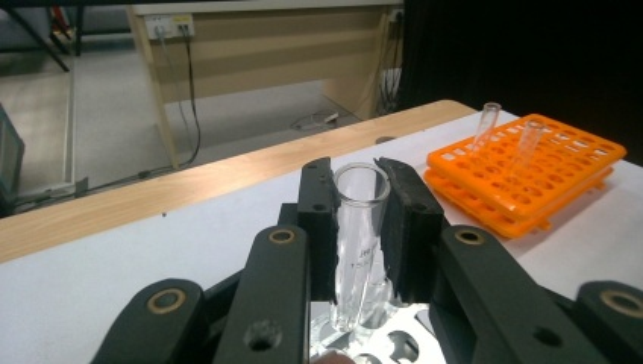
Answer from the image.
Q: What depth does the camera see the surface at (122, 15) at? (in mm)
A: 3198
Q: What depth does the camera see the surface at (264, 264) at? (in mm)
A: 64
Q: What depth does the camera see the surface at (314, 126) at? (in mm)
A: 2002
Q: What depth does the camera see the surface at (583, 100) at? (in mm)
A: 971
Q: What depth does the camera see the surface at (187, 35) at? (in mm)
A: 1295
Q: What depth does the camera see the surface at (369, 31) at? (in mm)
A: 1700
